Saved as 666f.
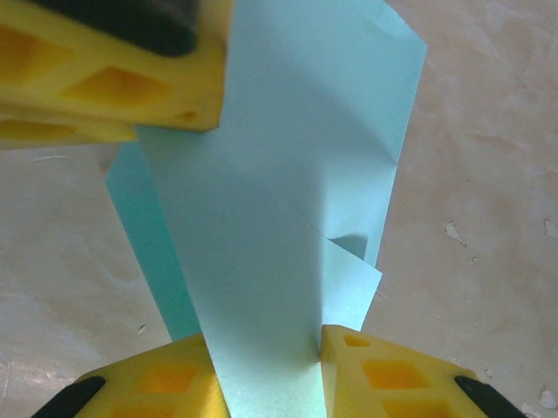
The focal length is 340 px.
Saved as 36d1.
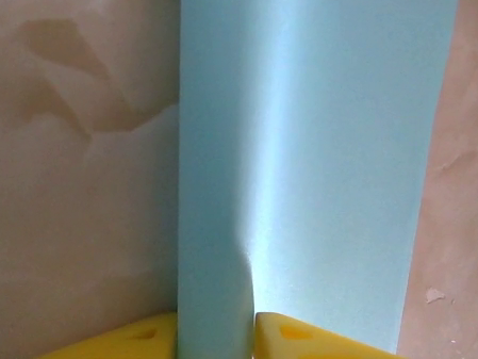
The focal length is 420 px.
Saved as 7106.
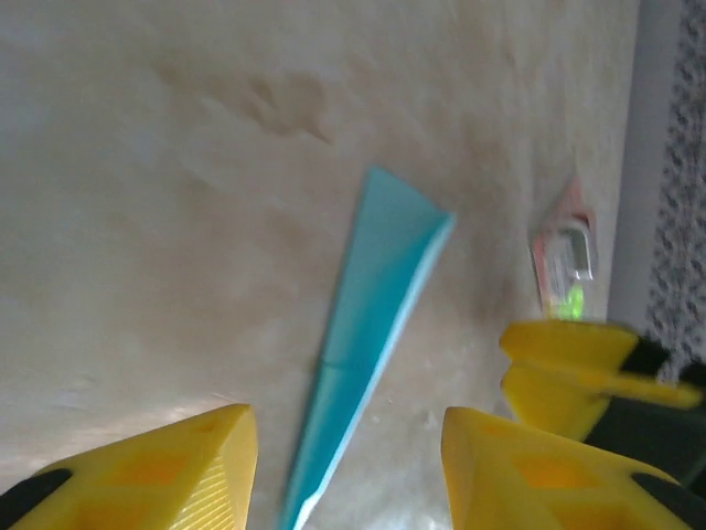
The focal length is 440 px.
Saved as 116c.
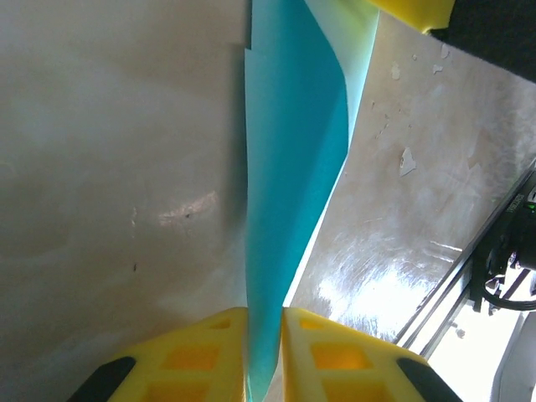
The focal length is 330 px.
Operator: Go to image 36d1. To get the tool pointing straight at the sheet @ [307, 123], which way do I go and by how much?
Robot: 21 millimetres right; 41 millimetres up
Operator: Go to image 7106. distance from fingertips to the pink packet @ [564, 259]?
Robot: Approx. 371 millimetres
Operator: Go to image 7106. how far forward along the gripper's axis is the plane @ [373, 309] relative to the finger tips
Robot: Approx. 130 millimetres
